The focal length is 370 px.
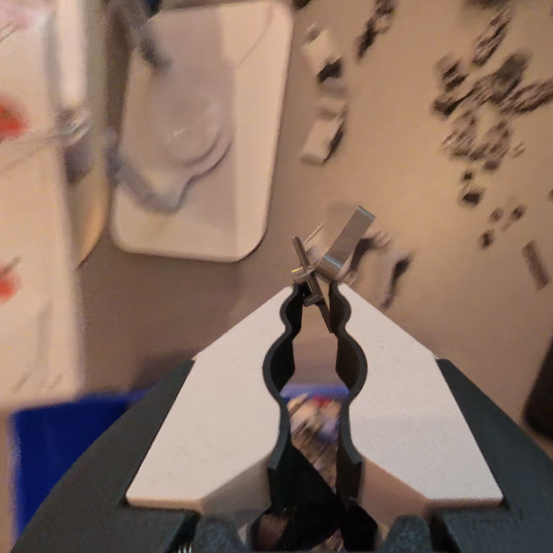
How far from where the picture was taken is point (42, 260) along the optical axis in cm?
19.0

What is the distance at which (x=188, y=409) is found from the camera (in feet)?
0.261

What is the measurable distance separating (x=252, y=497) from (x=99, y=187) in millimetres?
188

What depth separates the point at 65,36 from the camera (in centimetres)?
19.3

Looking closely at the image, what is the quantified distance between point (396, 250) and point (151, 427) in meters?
0.249

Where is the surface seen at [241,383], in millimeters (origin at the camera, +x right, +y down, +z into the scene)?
(-8, 26, 86)

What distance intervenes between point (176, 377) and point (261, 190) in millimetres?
274

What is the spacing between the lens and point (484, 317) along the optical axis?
0.857ft

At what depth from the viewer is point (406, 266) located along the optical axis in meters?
0.290

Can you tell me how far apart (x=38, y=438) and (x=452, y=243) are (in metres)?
0.361

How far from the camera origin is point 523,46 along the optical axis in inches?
10.97

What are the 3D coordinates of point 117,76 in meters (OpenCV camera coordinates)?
(-0.156, -0.197, 0.431)

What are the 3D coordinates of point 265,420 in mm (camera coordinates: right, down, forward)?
(-2, 31, 75)

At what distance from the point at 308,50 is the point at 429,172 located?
0.150 m

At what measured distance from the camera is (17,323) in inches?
7.27

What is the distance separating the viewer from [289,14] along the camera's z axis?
0.361 meters

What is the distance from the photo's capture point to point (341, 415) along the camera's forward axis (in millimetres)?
75
